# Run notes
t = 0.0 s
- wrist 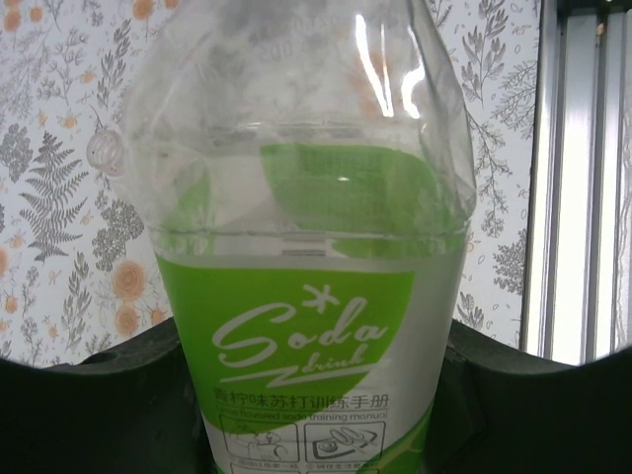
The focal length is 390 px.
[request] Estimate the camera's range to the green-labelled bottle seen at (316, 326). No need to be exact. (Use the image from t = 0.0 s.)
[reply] ~6 cm.
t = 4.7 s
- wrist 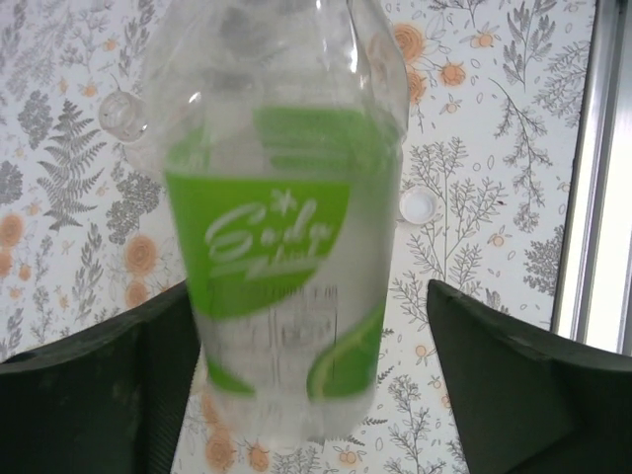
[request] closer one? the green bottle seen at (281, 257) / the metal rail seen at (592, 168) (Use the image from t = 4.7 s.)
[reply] The green bottle.
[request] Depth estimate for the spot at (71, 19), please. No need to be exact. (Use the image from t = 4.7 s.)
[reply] ~47 cm.
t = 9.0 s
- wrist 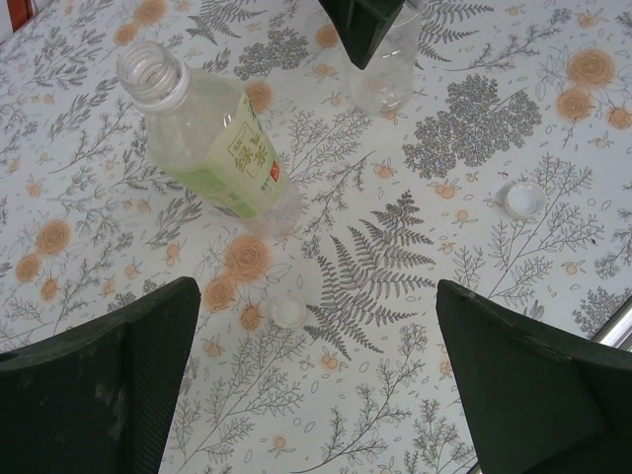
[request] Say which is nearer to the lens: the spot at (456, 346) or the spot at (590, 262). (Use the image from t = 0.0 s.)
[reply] The spot at (456, 346).
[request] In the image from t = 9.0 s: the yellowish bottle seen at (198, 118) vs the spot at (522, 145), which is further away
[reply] The spot at (522, 145).
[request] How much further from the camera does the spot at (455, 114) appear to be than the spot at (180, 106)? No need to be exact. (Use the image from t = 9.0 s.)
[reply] ~18 cm.
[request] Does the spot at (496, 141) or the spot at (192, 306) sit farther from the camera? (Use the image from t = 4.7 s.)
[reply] The spot at (496, 141).
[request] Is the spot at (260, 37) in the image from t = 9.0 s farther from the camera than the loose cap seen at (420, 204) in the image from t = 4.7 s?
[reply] Yes.
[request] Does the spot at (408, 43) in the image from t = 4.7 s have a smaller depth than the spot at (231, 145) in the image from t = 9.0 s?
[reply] No.
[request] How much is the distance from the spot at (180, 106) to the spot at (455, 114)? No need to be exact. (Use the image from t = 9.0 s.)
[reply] ~28 cm.
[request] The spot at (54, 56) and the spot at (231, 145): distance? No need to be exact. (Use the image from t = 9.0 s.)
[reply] ~42 cm.
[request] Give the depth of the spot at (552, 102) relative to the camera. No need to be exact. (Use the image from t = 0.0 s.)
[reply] ~33 cm.
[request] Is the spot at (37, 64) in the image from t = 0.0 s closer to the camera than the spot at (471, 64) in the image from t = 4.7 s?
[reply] No.
